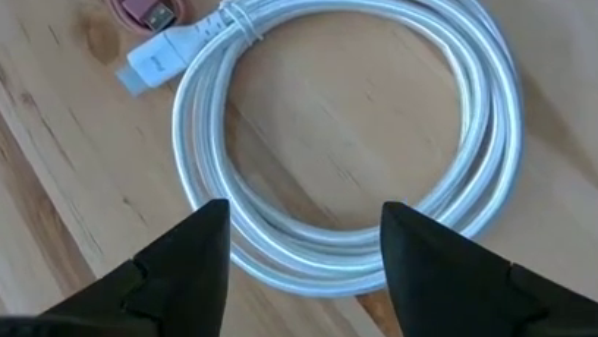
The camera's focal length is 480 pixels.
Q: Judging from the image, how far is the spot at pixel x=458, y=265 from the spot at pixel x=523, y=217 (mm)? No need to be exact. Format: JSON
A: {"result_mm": 141}
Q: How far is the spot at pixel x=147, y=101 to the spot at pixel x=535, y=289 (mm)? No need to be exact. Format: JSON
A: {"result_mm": 200}
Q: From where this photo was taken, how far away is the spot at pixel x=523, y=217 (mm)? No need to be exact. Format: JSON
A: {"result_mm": 201}
